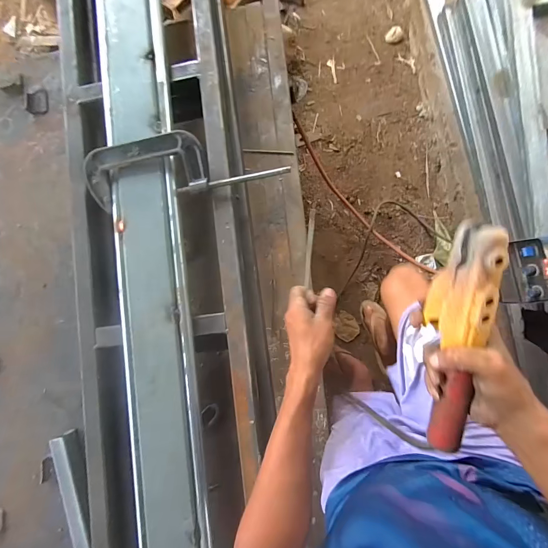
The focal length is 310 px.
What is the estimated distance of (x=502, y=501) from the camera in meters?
0.386

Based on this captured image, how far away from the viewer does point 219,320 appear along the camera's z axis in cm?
59.7

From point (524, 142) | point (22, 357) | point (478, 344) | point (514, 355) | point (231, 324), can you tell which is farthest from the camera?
point (514, 355)

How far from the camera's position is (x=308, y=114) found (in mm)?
1500

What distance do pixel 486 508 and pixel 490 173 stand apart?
107.5 cm

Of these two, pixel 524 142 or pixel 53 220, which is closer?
pixel 53 220

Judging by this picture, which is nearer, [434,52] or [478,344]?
[478,344]

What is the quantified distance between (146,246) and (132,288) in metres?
0.084

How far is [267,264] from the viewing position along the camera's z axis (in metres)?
0.723

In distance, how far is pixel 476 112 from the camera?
1.094 metres

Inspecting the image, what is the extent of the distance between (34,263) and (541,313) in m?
1.377

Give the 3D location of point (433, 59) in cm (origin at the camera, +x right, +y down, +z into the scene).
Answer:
(64.8, -86.9, 125.7)

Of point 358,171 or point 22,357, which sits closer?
point 22,357

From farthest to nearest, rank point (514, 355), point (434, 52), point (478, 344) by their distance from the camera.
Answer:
point (434, 52), point (514, 355), point (478, 344)

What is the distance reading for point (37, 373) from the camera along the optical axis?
0.780 metres

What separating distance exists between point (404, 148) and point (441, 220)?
0.370 meters

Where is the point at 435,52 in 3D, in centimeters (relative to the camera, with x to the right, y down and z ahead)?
(64.8, -88.8, 124.3)

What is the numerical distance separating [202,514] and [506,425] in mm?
505

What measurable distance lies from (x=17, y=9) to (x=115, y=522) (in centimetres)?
271.3

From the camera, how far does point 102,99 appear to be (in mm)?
641

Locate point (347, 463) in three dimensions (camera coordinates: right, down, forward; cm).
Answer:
(13.5, 35.0, 57.4)

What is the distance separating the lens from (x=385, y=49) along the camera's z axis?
1.460 metres

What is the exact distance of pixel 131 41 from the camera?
0.631 metres
